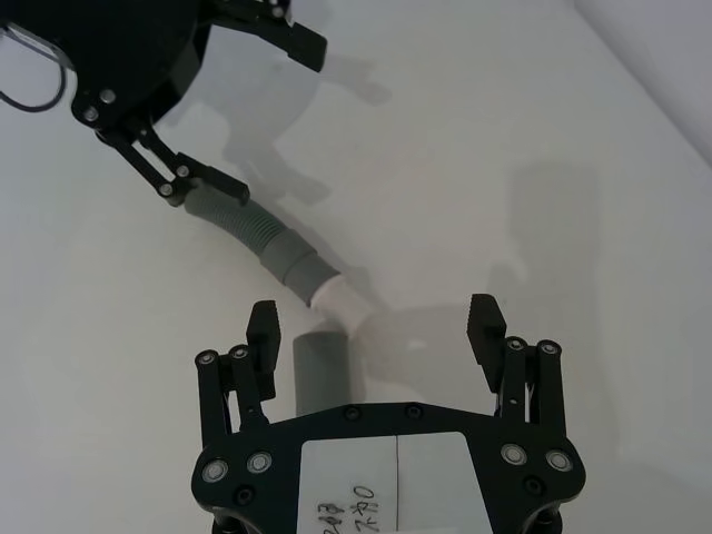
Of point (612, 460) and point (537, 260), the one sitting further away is point (537, 260).
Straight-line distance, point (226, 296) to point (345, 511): 164 millimeters.
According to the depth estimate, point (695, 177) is 230 millimeters from the camera.
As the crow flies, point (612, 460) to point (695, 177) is 154 millimeters.
